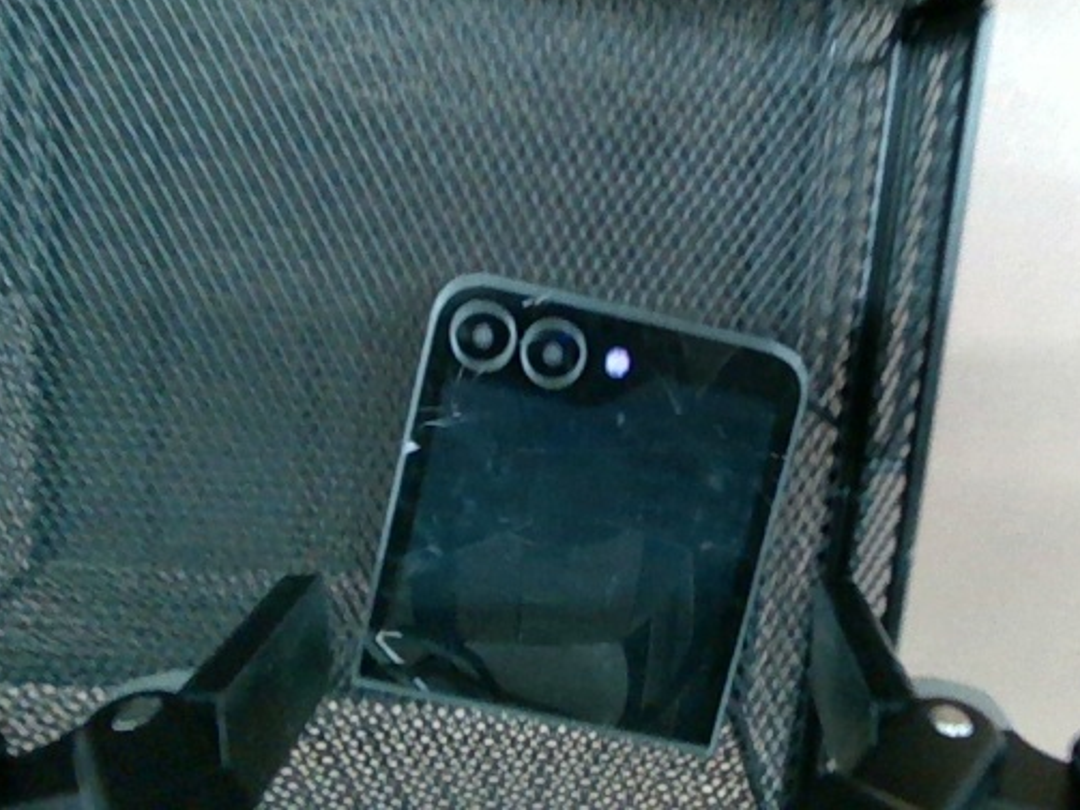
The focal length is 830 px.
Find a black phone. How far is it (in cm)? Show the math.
Pixel: (580, 533)
Edge pixels: (535, 714), (628, 312)
Span in the image = √((628 - 535)² + (714 - 312)²) = 413 px
Real span ≈ 8.0 cm
Distance = focal length × real span / span in the image = 830 × 8.0 / 413 = 16.1 cm
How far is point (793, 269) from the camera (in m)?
0.294
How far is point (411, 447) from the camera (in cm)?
15.4
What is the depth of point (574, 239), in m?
0.288
